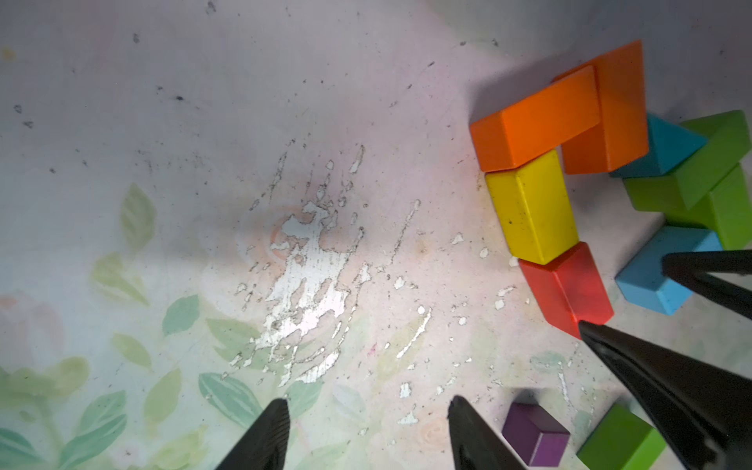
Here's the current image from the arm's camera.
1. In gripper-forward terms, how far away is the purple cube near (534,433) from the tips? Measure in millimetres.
52 millimetres
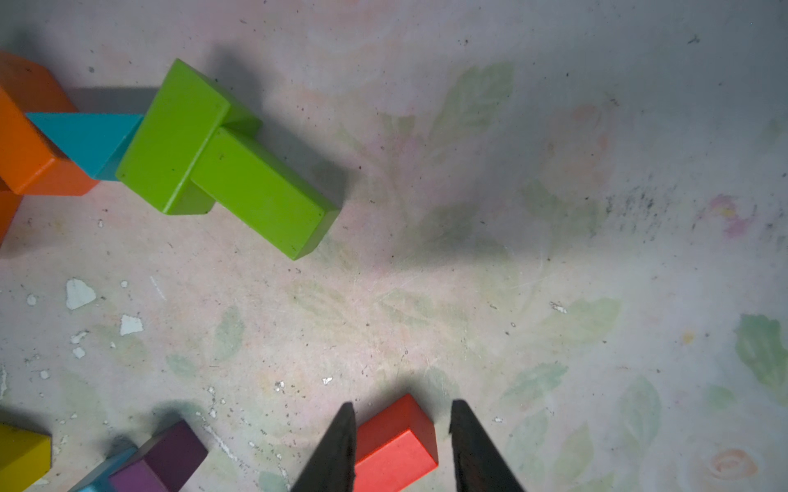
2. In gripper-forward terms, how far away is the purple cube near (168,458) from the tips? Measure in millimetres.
35 millimetres
